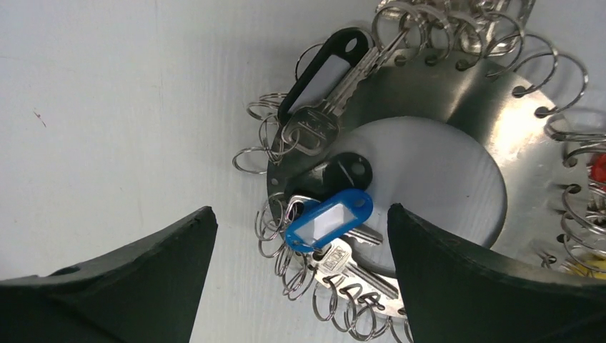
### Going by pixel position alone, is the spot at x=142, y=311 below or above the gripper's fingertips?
below

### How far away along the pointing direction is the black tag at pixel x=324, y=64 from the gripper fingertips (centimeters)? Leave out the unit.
3.1

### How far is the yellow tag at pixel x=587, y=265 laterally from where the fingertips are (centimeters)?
right: 12.4

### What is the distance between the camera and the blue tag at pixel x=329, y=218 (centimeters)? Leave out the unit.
15.0

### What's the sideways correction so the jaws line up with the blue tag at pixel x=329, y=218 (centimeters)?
right: 1.4

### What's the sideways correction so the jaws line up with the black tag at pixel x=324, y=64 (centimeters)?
right: 1.0

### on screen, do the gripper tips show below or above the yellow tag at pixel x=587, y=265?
above

